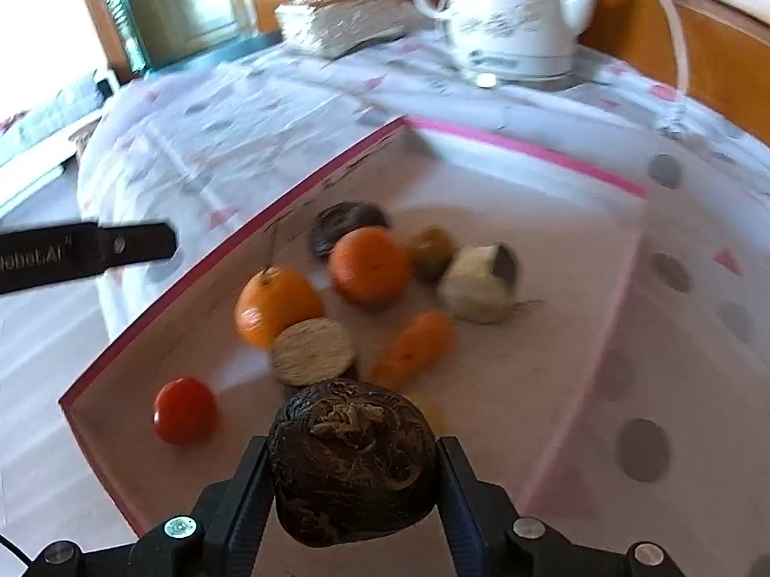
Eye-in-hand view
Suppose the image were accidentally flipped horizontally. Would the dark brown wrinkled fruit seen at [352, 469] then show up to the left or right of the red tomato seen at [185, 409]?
Left.

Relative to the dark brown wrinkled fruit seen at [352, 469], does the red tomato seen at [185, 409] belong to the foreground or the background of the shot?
The background.

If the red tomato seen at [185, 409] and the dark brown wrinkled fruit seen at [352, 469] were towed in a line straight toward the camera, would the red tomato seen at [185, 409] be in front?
No.

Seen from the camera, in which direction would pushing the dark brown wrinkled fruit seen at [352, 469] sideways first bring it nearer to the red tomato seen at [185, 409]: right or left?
Left.

